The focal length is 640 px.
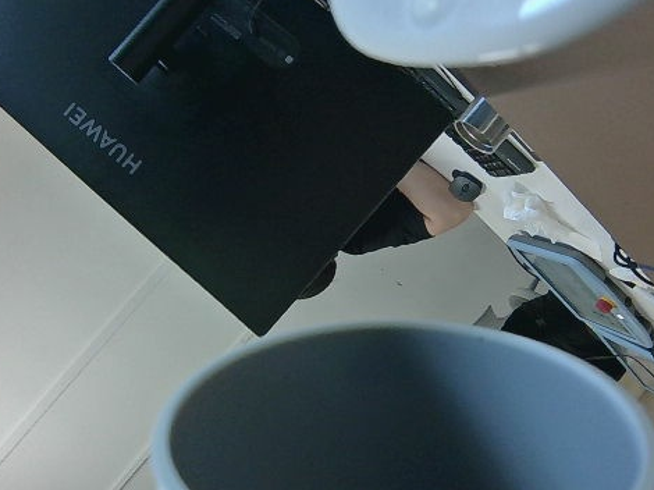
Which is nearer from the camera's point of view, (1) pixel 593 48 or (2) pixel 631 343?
(1) pixel 593 48

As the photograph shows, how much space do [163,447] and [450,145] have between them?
1140mm

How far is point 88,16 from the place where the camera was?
705 millimetres

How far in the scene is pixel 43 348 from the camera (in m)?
2.412

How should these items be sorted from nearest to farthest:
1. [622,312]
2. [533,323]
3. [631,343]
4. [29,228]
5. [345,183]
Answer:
[345,183] < [622,312] < [631,343] < [533,323] < [29,228]

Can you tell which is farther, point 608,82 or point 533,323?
point 533,323

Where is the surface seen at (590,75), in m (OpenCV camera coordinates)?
(0.211, -0.135, 0.508)

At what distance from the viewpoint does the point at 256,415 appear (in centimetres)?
14.4

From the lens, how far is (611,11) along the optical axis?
0.075 m

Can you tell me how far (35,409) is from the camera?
7.977 ft

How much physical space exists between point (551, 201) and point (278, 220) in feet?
1.924

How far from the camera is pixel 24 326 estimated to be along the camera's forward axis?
2386mm

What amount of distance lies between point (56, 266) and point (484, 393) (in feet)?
8.079

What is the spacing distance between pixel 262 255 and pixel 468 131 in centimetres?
29.0

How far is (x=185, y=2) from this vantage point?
622mm

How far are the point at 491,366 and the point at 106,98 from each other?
636 millimetres

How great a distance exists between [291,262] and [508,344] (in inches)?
20.70

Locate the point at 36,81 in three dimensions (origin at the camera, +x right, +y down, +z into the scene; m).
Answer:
(-0.313, -0.177, 0.695)

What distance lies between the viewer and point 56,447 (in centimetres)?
246.6

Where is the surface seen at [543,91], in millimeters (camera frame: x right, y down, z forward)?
(198, -141, 583)

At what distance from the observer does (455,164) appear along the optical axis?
4.166 ft

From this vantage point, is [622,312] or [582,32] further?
[622,312]

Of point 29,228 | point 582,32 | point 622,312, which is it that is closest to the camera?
point 582,32
